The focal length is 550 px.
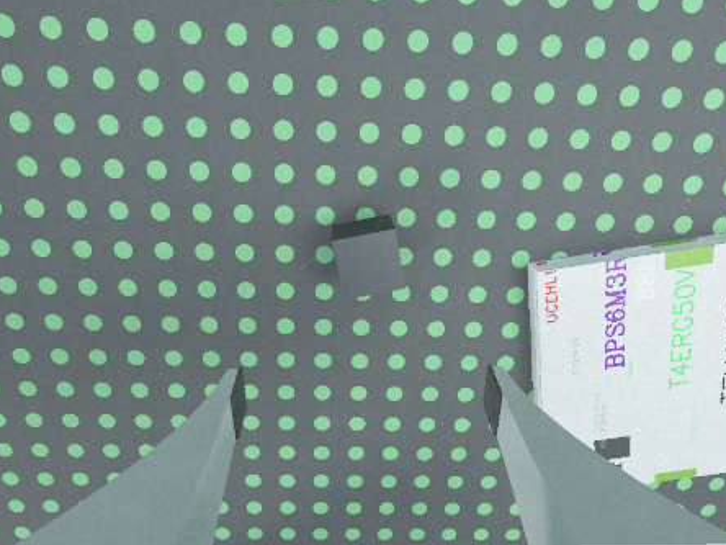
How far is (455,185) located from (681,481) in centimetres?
21.0

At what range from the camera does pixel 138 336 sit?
0.259 m

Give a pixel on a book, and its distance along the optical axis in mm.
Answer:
[659, 352], 259 mm

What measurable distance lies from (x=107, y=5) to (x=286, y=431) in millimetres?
205

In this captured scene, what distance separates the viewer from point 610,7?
0.727 ft

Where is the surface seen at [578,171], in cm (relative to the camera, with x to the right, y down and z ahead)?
(9.4, -4.4, 24.2)

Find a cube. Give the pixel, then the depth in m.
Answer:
[367, 257], 0.224 m

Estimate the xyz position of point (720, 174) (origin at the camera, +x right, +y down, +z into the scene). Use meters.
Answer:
(0.157, -0.043, 0.246)

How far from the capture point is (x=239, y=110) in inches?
8.96

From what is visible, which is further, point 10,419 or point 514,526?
point 514,526

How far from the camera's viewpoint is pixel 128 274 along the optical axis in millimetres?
248

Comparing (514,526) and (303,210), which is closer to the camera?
(303,210)

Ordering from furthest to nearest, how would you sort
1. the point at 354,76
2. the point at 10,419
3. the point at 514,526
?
1. the point at 514,526
2. the point at 10,419
3. the point at 354,76

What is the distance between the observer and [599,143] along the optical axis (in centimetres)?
23.9

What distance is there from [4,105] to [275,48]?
11.3cm

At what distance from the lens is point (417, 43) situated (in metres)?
0.222

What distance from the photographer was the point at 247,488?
290 mm

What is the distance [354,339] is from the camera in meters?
0.264

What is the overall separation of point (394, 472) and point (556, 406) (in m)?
0.090
